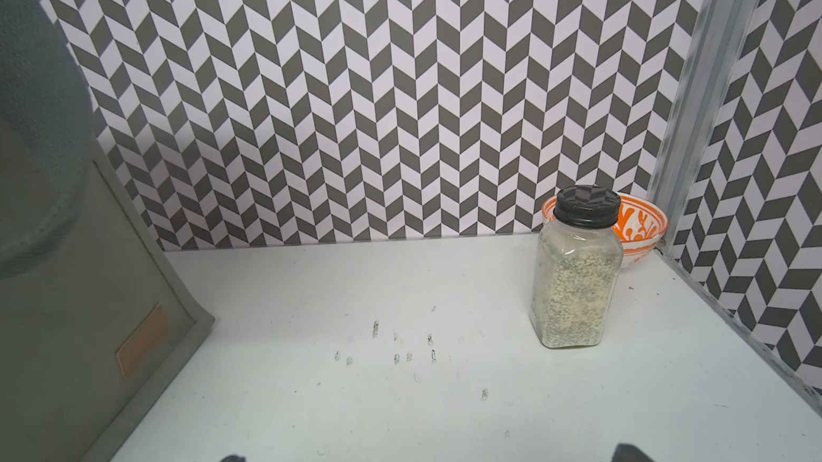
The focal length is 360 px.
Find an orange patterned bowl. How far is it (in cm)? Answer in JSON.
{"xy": [643, 223], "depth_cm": 37.6}
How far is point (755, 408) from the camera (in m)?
0.252
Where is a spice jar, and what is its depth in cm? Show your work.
Pixel: (579, 251)
Edges: (569, 346), (587, 185)
Span in the image = sqrt((587 - 569)^2 + (346 - 185)^2) = 162 px
Real span ≈ 12.2 cm
Depth = focal length * real span / span in the image = 360 * 12.2 / 162 = 27.1 cm
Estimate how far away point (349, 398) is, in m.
0.276
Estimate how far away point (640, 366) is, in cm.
28.6
